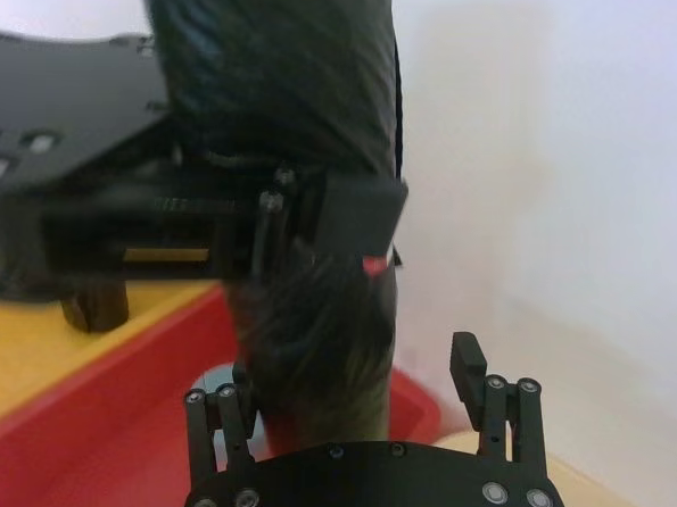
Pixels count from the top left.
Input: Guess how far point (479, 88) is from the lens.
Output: 7.4 in from the camera.
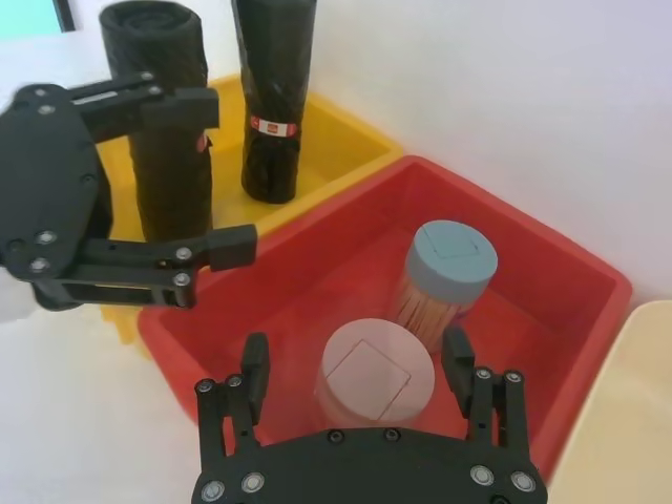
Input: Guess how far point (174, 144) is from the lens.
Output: 9.3 in from the camera.
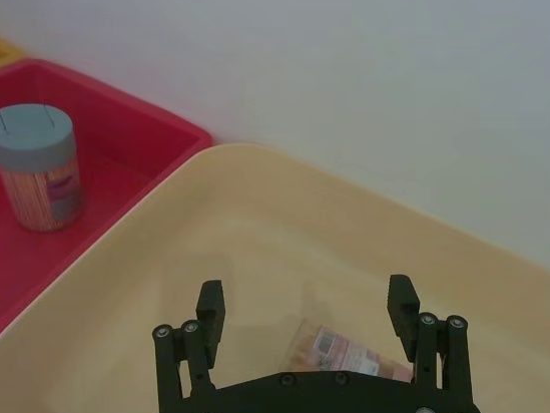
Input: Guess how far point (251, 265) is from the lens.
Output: 12.1 in from the camera.
